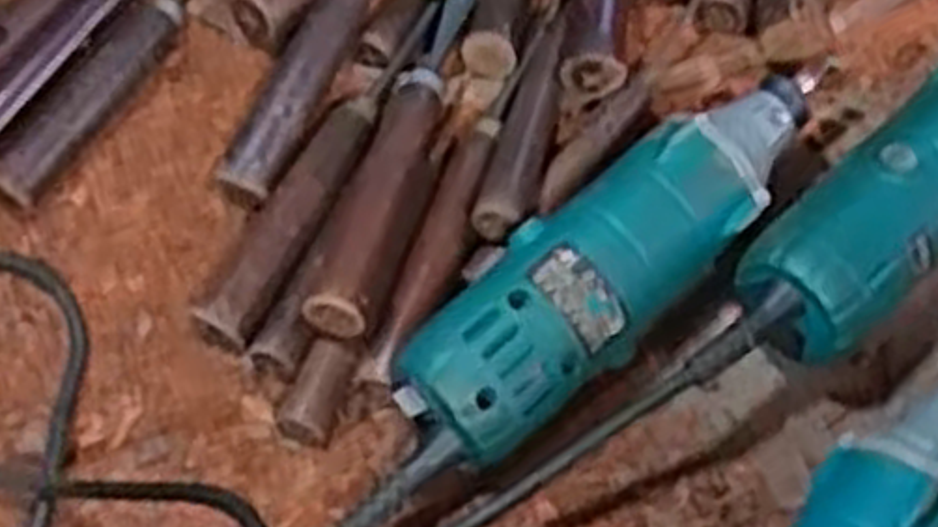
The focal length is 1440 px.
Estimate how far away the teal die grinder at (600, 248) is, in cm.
53.9
